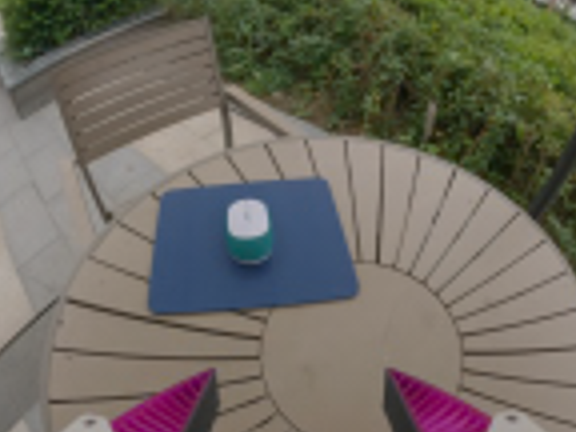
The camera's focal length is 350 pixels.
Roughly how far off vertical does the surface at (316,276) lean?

88°

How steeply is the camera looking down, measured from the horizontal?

48°

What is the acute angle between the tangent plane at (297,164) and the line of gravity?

90°

